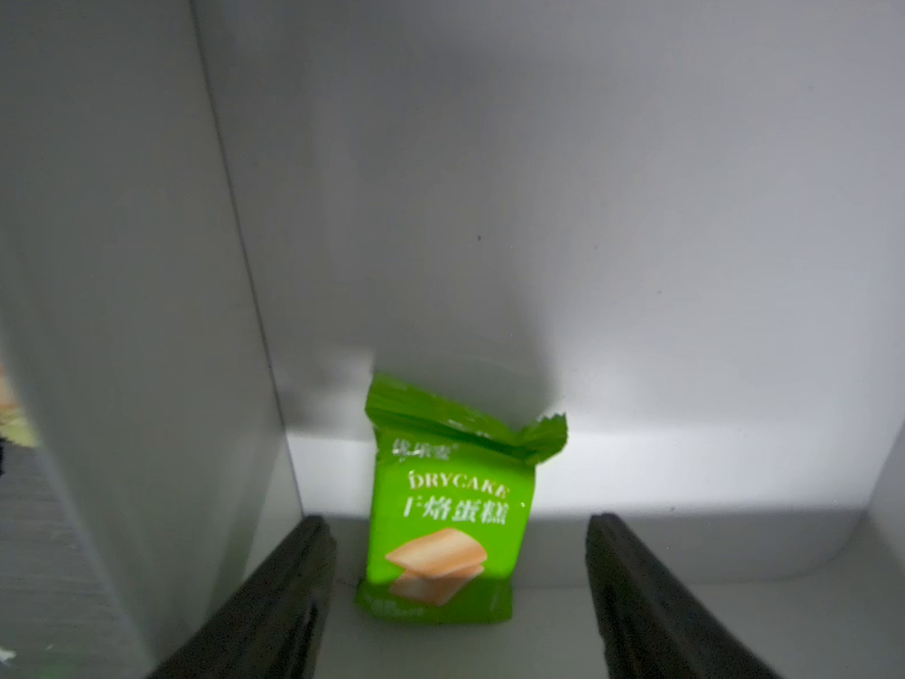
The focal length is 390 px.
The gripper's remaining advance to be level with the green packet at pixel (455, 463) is 0.009 m.
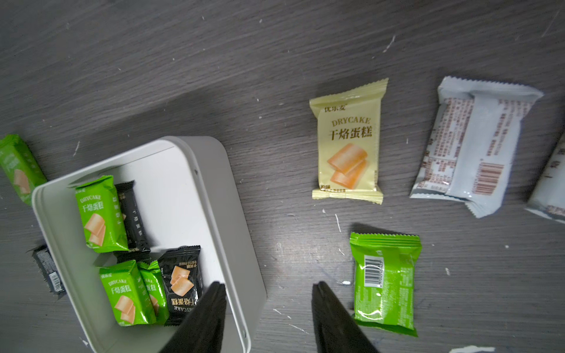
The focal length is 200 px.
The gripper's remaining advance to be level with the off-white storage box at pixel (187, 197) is 0.118 m.
